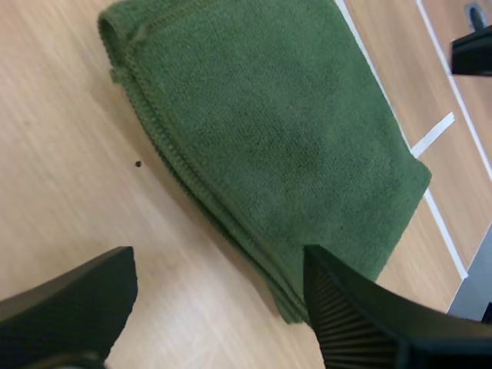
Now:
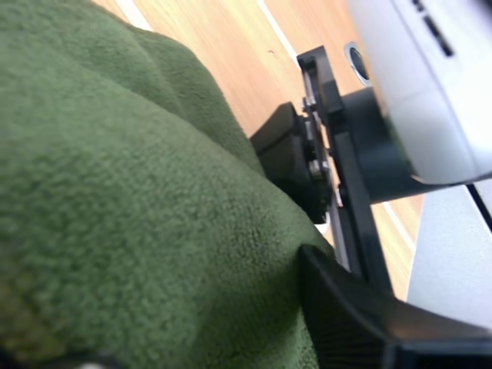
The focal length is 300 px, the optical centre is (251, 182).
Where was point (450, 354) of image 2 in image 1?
on the gripper
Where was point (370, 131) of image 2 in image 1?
out of view
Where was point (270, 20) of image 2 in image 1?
out of view
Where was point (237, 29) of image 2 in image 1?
out of view
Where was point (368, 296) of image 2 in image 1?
on the gripper
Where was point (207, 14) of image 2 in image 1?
out of view
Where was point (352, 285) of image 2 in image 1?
on the gripper
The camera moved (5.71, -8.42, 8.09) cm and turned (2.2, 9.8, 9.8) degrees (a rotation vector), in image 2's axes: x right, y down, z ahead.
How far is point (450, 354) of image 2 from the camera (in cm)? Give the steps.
Same point in image 1: it moves with the camera, so can't triangulate
Estimated depth ≈ 4.7 cm
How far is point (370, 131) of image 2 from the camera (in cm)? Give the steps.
Same point in image 1: out of view, so can't triangulate
Estimated depth ≈ 12.2 cm
